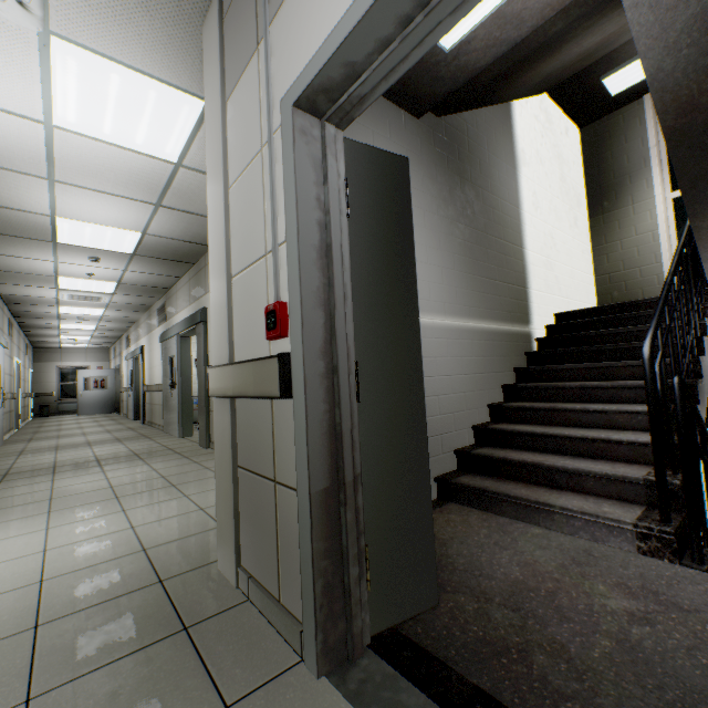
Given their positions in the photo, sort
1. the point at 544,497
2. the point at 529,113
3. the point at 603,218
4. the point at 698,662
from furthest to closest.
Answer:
the point at 603,218
the point at 529,113
the point at 544,497
the point at 698,662

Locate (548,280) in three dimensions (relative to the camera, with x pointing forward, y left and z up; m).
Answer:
(4.77, -2.61, 0.99)

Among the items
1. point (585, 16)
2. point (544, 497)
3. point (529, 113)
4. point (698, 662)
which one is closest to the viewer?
point (698, 662)

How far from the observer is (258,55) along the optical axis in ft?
5.45

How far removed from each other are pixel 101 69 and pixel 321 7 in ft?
7.23

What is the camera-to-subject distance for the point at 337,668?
1.27 m

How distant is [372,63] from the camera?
1.20 m

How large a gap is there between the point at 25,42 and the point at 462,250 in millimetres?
3554

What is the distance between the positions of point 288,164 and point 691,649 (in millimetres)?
2325

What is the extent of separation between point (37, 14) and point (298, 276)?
8.12 ft

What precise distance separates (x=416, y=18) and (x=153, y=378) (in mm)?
10487

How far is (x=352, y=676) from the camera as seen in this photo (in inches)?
48.6

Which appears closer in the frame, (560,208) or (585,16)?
(585,16)

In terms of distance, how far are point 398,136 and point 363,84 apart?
2.03m

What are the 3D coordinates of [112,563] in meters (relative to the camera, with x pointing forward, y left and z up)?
(2.13, 1.46, -1.26)

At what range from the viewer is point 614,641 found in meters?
1.32

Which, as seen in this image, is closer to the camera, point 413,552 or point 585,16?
point 413,552

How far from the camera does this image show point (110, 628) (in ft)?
5.08

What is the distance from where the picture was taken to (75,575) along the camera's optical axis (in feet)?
6.61

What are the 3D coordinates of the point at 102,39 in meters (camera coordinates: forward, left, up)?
(2.27, 1.62, 2.02)

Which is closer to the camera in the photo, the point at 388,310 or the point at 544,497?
the point at 388,310

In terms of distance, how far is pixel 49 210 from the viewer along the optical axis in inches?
172

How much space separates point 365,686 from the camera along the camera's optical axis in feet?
3.91
